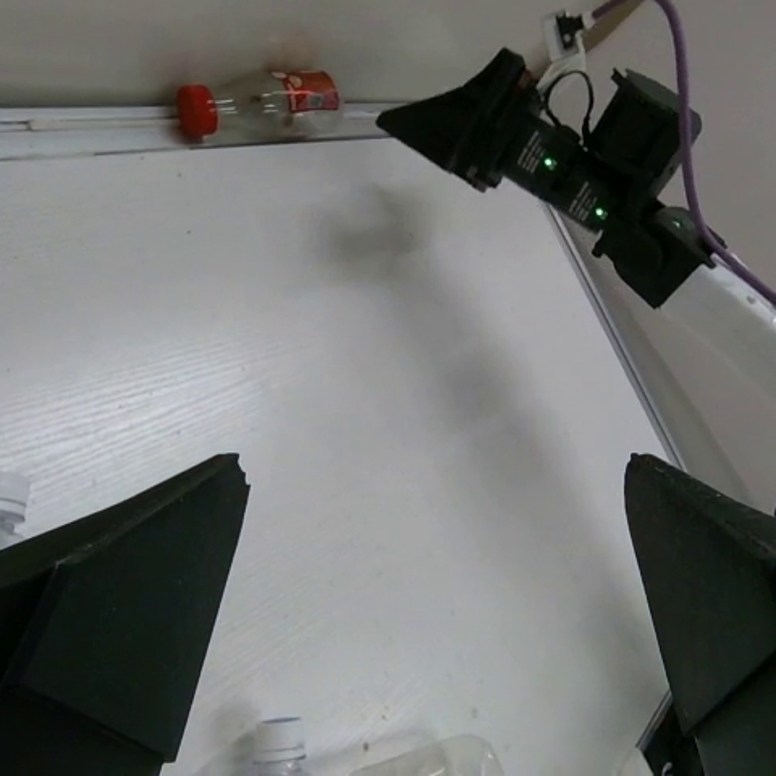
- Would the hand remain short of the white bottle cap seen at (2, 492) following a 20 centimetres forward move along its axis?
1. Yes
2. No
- 2. No
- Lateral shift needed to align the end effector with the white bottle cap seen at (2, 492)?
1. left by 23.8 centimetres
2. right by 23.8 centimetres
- 1. left by 23.8 centimetres
